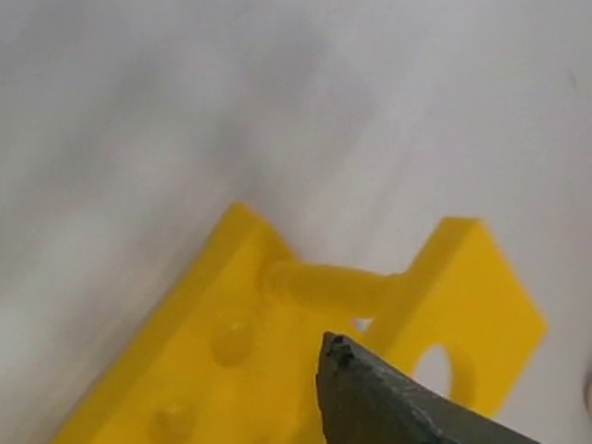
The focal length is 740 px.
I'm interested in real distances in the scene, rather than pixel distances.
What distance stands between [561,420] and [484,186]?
0.397ft

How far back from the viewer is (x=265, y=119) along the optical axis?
25.2 centimetres

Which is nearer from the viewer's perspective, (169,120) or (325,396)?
(325,396)

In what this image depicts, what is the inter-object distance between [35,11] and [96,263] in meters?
0.074

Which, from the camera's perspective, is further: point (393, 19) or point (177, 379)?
point (393, 19)

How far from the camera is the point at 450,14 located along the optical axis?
31.0cm

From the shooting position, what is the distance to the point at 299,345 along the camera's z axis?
0.774ft

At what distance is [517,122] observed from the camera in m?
0.337

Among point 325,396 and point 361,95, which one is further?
point 361,95

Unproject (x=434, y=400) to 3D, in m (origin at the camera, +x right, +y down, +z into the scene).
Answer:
(0.019, 0.026, 0.110)

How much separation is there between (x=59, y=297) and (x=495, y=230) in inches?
7.69

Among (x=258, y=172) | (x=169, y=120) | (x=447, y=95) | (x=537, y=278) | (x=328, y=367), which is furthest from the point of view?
(x=537, y=278)

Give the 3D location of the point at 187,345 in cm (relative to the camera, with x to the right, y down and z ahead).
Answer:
(-3.2, 3.7, 21.5)

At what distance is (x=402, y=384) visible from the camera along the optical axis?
116mm

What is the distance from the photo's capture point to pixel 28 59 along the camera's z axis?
0.649 ft

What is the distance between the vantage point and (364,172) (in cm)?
28.0

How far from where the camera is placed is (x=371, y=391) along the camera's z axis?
0.116 meters

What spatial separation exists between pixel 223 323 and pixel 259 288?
17 mm

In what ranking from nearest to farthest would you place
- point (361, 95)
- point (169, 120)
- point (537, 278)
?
point (169, 120)
point (361, 95)
point (537, 278)

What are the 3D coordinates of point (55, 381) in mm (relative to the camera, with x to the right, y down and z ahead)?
(-69, 46, 203)

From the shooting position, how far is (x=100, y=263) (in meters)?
0.212

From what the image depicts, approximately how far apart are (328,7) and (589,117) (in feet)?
0.526

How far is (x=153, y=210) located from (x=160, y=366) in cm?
4.8
